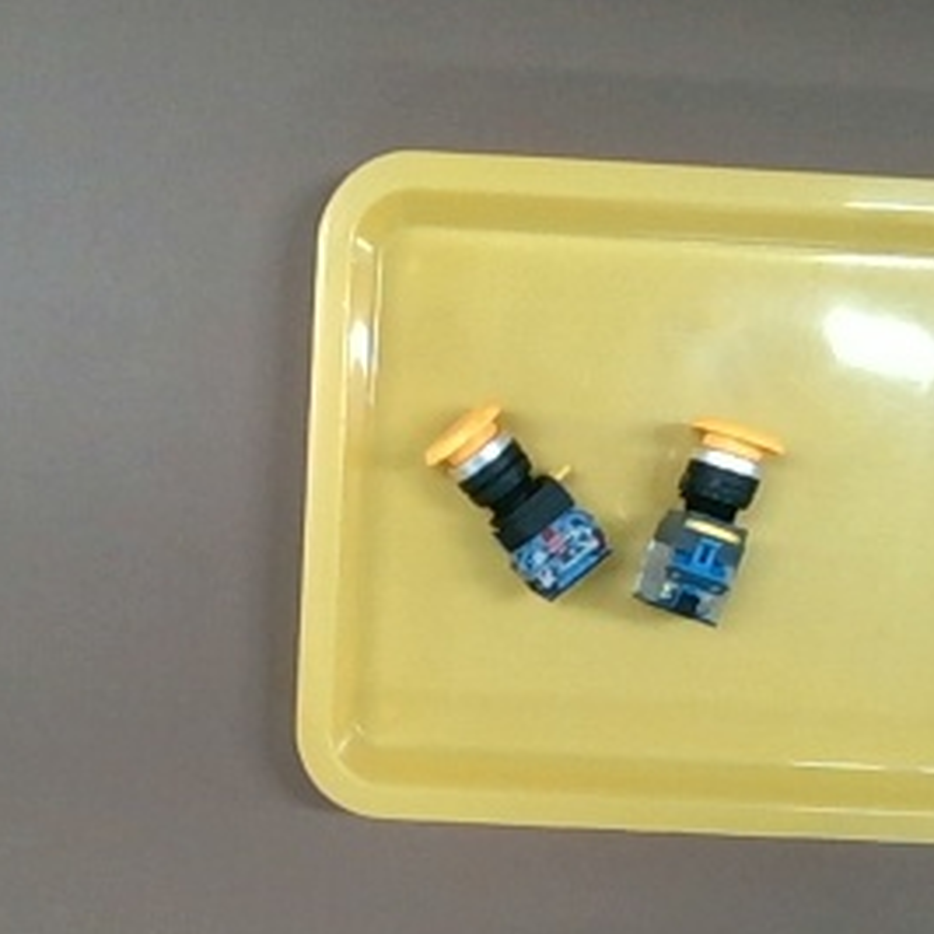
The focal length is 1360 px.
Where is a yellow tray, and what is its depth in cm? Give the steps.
Pixel: (900, 676)
Edges: (710, 830), (744, 173)
Apparent size = √((744 − 710)² + (830 − 173)²) = 658 px
Real size ≈ 26.3 cm
Depth = focal length × real size ÷ apparent size = 1360 × 26.3 ÷ 658 = 54.4 cm
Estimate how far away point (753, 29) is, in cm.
54.4
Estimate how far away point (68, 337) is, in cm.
55.8
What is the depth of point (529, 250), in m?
0.56
